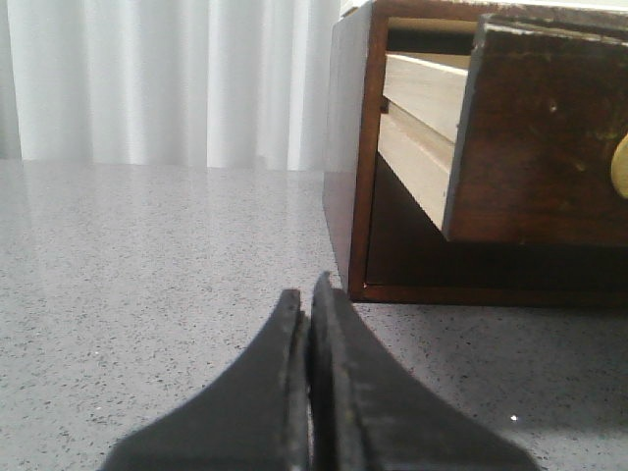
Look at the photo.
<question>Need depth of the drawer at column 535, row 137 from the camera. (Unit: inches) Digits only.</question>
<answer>6.7</answer>
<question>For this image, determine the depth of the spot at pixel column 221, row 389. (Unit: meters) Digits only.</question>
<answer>0.075</answer>
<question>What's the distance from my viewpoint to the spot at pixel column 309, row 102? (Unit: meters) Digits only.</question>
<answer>0.734</answer>
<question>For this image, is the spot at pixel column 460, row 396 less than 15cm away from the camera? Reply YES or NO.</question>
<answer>NO.</answer>
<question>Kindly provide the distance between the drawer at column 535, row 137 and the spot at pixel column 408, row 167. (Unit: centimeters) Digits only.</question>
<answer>8.0</answer>
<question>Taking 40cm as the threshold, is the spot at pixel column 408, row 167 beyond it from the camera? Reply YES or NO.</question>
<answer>NO.</answer>
